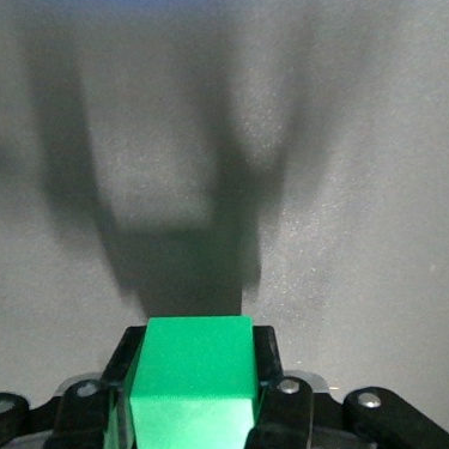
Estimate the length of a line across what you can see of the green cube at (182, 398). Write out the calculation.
True size ~ 3.3 cm
Edge pixels: (131, 398), (256, 398)
Size in the image = 256 - 131 = 125 px
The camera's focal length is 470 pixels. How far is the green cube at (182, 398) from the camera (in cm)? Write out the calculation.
Depth = focal length * true size / size in the image = 470 * 3.3 / 125 = 12.4 cm
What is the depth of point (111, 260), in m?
0.159
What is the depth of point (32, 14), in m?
0.116
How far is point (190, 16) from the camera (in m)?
0.118
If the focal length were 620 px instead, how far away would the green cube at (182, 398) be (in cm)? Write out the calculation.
Depth = focal length * true size / size in the image = 620 * 3.3 / 125 = 16.4 cm
